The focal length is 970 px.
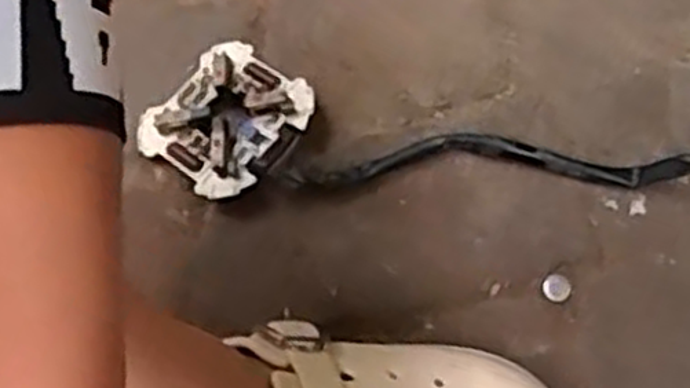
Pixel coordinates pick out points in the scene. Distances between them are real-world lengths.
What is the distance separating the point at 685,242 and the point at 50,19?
1.277ft

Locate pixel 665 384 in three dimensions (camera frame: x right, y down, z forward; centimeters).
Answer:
(17.4, 10.3, 51.3)

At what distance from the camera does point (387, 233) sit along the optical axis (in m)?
0.555

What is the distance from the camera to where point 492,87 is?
0.588 metres

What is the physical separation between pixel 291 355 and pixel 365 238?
11.1cm

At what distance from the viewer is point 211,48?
607 mm

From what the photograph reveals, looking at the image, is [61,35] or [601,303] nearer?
[61,35]

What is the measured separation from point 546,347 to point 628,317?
0.050m

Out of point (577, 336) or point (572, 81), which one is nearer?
point (577, 336)

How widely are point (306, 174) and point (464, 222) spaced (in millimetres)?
97

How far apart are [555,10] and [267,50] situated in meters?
0.181

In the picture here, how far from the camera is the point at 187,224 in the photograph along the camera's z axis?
57.6cm

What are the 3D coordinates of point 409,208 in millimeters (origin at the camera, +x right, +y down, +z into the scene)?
(37, 8, 558)

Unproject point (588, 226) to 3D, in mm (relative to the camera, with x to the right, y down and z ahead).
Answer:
(140, 19, 549)

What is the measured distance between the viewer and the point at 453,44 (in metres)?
0.601

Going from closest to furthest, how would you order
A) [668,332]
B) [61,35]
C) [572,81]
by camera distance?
[61,35], [668,332], [572,81]

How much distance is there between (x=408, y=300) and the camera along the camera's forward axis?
544 millimetres

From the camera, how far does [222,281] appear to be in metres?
0.563

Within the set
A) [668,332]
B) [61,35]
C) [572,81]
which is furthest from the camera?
[572,81]

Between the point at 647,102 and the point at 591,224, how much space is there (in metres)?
0.085

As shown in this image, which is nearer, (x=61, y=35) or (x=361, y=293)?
(x=61, y=35)

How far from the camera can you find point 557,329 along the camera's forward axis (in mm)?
531

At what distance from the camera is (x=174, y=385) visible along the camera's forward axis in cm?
40.9
